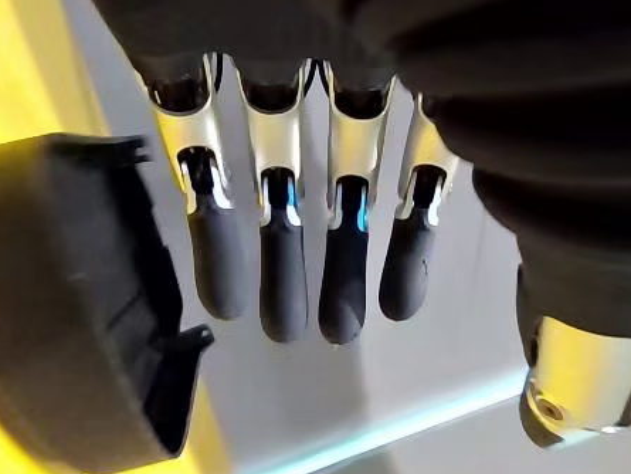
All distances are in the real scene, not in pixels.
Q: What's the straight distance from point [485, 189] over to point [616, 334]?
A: 3.3 centimeters
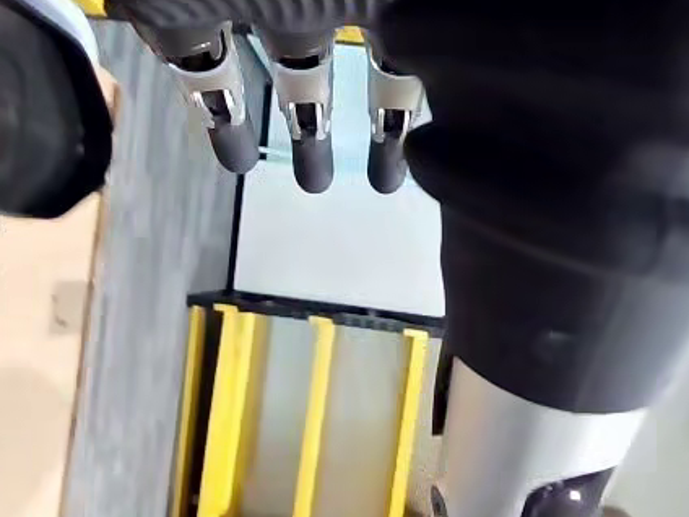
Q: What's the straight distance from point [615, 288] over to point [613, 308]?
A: 0.4 centimeters
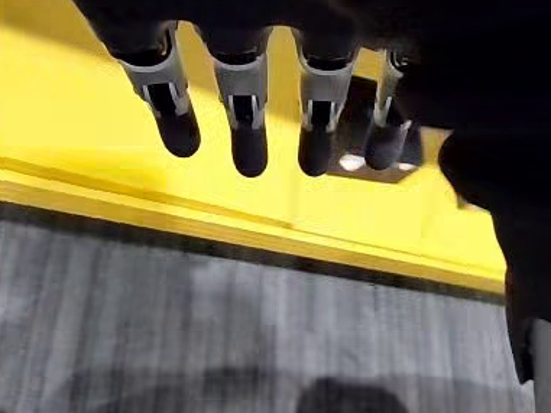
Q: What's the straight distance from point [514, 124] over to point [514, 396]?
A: 82.3 centimeters
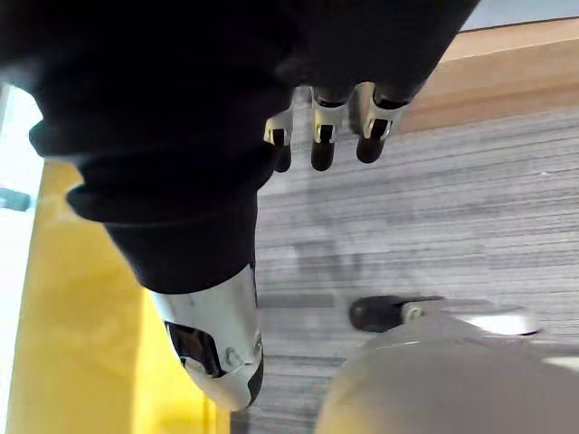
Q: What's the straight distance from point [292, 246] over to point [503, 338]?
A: 50.6 centimeters
